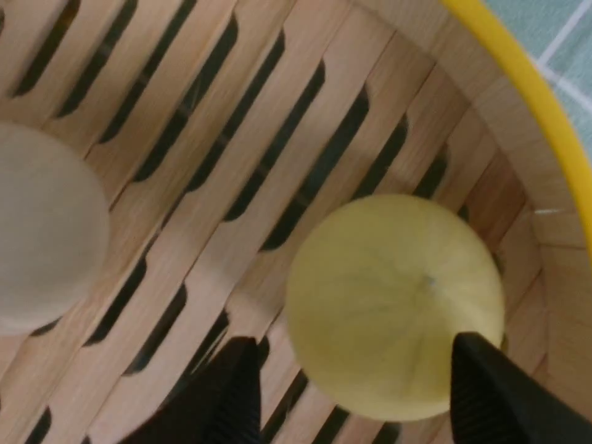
Input: Of the two, pixel (414, 282) and pixel (164, 253), which is closest to the camera?
A) pixel (414, 282) B) pixel (164, 253)
Output: A
Input: closer to camera: pixel (320, 92) or pixel (332, 301)?
A) pixel (320, 92) B) pixel (332, 301)
Output: B
Input: Which is closer to the camera if you compare pixel (573, 320) and pixel (456, 178)?
A) pixel (456, 178) B) pixel (573, 320)
Output: B
Input: what is distance of pixel (369, 197) to the camera
A) 14 cm B) 60 cm C) 23 cm D) 37 cm
Output: A
Input: Using depth, how far is pixel (456, 178) from pixel (414, 282)?
A) 5 cm B) 3 cm
Output: A
